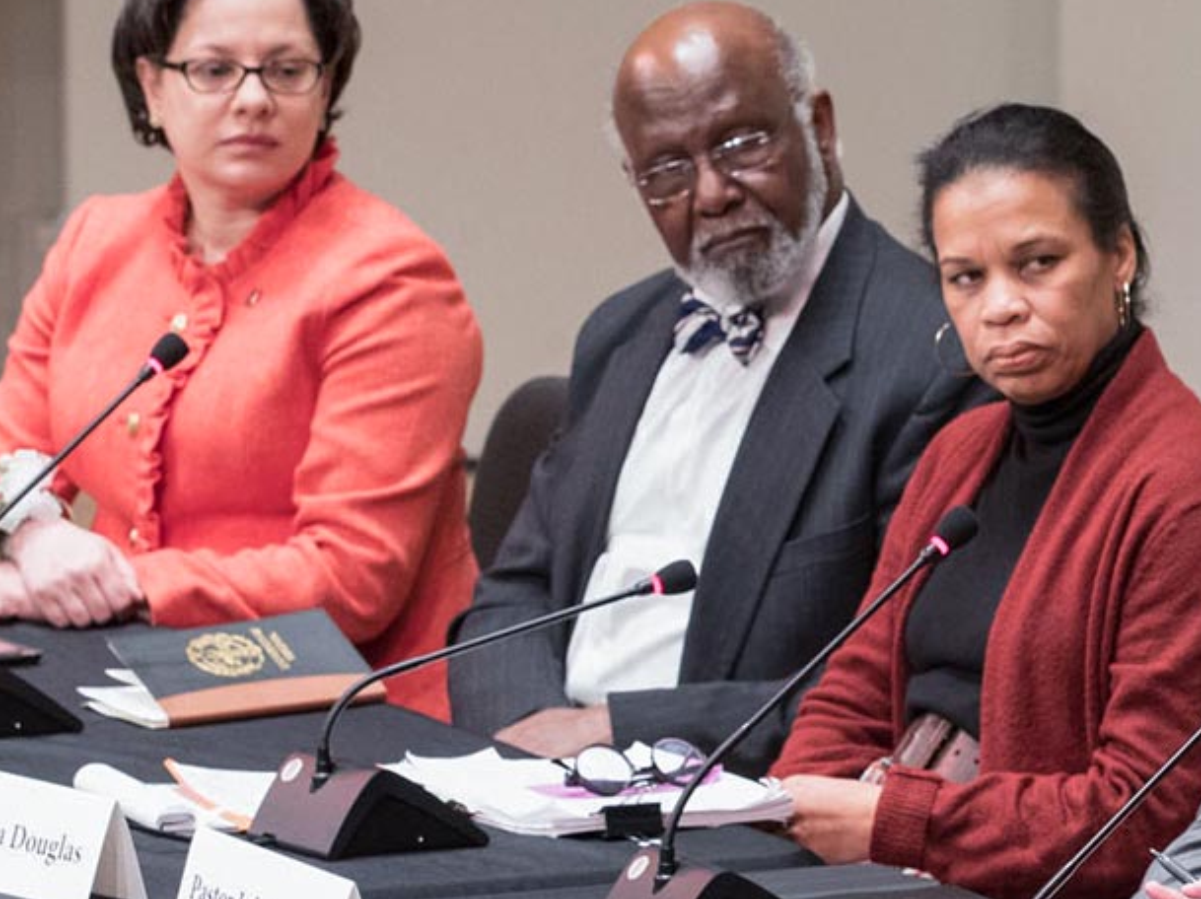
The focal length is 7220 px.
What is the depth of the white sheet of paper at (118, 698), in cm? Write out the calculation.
Edges: (77, 691), (168, 717)
Physical span ≈ 8.4 cm
Apparent span = √((168 − 77)² + (717 − 691)²) = 95 px
Distance from the camera = focal length × physical span / apparent span = 7220 × 8.4 / 95 = 638.4 cm
